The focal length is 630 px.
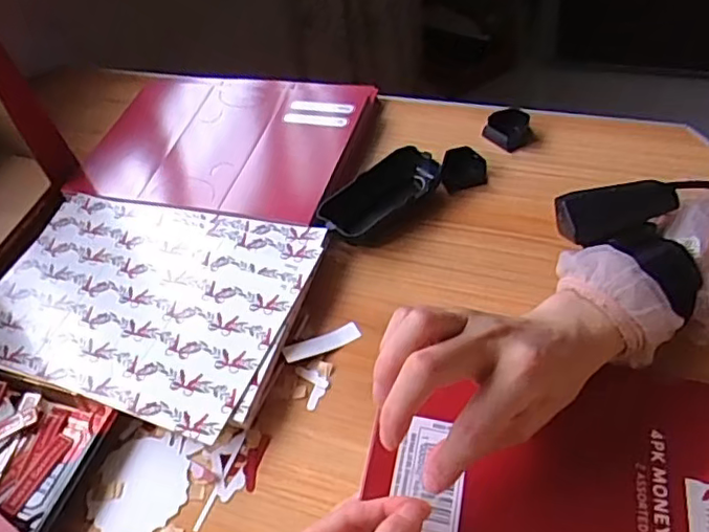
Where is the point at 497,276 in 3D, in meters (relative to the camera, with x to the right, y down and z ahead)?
(0.110, 0.008, 0.486)

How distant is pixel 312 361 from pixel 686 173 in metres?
0.346

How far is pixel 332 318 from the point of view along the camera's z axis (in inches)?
19.14

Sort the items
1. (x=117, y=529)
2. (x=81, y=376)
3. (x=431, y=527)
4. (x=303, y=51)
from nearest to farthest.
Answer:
1. (x=431, y=527)
2. (x=117, y=529)
3. (x=81, y=376)
4. (x=303, y=51)

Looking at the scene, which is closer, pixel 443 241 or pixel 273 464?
pixel 273 464

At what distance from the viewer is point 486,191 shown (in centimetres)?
54.6

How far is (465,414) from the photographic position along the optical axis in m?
0.307

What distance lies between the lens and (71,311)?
50.1 cm

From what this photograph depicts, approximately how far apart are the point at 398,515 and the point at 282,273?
0.224 metres

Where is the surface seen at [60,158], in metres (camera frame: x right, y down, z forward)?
(-0.280, -0.102, 0.596)

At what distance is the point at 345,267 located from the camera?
51.8 cm

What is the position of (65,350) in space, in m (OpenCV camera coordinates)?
(-0.219, 0.064, 0.476)

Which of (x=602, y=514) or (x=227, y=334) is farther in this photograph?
(x=227, y=334)

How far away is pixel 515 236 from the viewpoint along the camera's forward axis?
510 mm

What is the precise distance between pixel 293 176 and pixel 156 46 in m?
1.124

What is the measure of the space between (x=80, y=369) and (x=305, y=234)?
0.199 metres

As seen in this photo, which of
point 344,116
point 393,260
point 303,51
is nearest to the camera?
point 393,260

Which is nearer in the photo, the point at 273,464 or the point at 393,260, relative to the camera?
the point at 273,464

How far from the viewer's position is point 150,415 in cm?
42.9

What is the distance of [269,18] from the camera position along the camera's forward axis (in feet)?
4.826

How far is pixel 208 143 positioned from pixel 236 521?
1.161ft

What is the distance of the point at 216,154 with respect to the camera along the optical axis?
23.47 inches

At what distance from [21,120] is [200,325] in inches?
10.50
